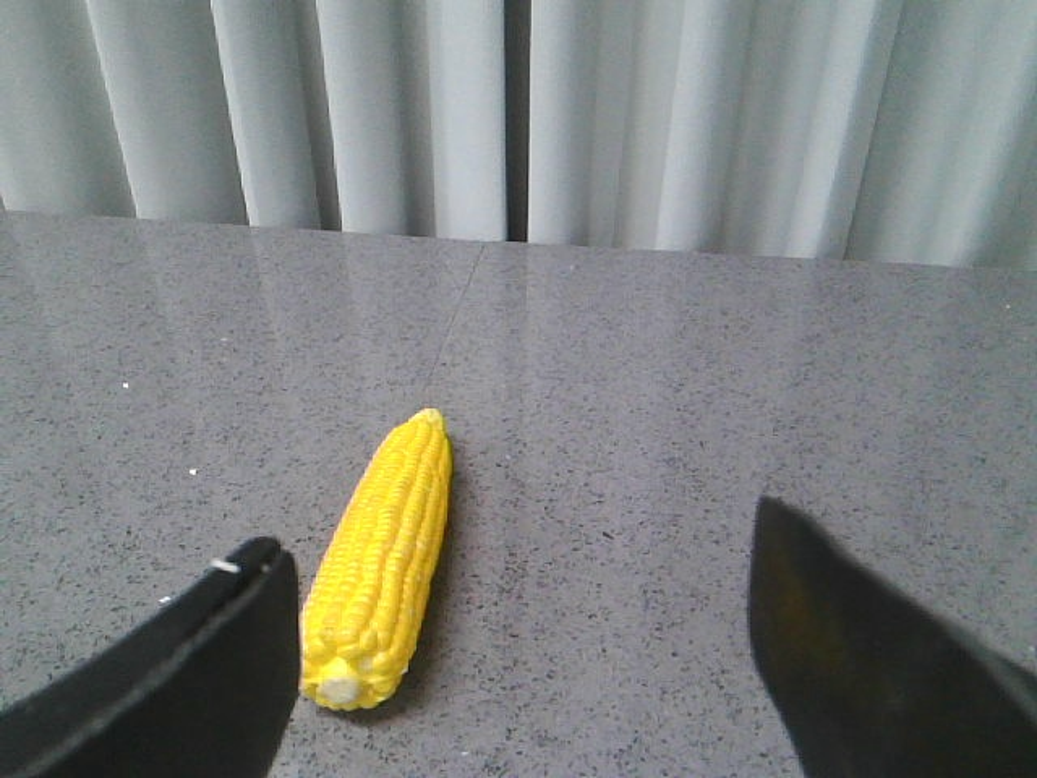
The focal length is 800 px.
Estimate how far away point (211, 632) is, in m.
0.087
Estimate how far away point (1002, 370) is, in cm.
53.7
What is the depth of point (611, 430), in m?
0.481
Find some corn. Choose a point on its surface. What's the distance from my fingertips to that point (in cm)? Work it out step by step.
Where the fingertips would meet: pixel (533, 589), depth ≈ 11.7 cm
Corn: pixel (368, 595), depth ≈ 31.0 cm
Ahead = object depth − fingertip depth = 31.0 − 11.7 = 19.3 cm
Right of the fingertips ≈ -5.9 cm
Down from the fingertips ≈ 5.5 cm
Straight-line distance = √(ahead² + right² + down²) = √(19.3² + (-5.9)² + 5.5²) = 20.9 cm
